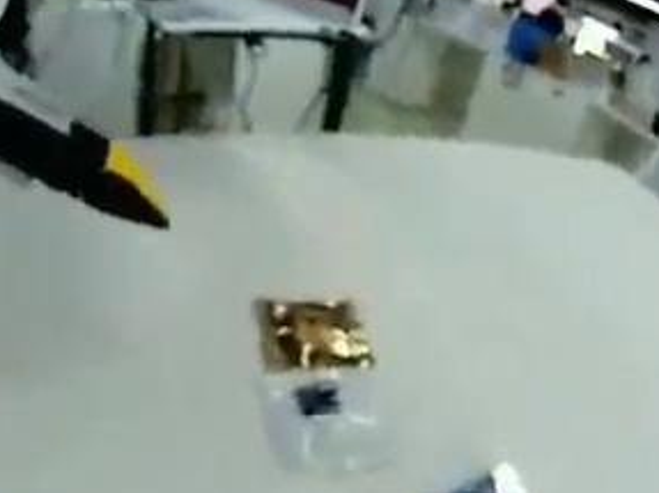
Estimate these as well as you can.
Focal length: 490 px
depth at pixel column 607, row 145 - 91.0 inches
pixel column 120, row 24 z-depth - 54.9 inches
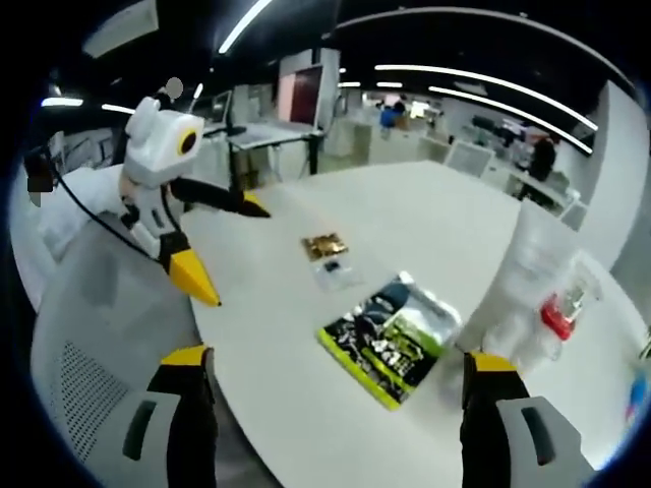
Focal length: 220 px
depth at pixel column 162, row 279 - 8.9 inches
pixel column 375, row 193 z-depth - 22.0 inches
